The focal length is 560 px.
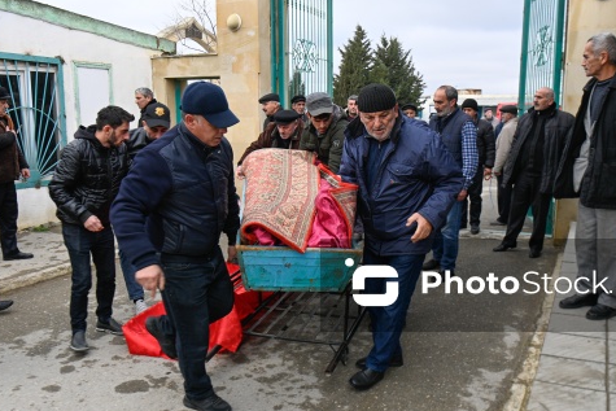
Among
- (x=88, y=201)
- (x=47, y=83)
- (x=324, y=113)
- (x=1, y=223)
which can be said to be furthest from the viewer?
(x=47, y=83)

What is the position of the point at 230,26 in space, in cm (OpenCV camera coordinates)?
(-115, -265, 822)

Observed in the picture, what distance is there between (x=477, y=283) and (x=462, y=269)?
460mm

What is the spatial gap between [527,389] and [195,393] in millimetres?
2005

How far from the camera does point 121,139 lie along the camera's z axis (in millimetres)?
4085

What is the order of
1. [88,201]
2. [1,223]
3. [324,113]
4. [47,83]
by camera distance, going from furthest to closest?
[47,83] → [1,223] → [324,113] → [88,201]

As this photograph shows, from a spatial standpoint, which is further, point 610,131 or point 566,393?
point 610,131

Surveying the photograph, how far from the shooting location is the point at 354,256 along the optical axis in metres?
3.48

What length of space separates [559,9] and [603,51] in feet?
8.65

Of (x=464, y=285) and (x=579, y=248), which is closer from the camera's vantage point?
(x=579, y=248)

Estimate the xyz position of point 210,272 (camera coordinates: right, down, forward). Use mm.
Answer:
(-554, 383, 3198)

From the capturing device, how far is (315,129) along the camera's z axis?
5.36m

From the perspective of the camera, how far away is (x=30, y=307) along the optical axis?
16.7 feet

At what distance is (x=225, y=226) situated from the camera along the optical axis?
3.65 metres

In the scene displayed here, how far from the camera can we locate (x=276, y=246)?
11.3 feet

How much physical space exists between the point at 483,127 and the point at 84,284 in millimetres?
5749

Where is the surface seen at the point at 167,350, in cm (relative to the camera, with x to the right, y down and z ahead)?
(-87, 90, 350)

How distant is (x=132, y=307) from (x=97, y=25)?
5448 mm

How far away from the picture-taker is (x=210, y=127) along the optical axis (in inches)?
118

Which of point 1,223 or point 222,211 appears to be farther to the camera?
point 1,223

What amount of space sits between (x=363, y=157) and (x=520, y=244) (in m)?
4.24

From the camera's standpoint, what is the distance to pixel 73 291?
4.17 metres

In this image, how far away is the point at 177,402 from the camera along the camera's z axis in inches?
135
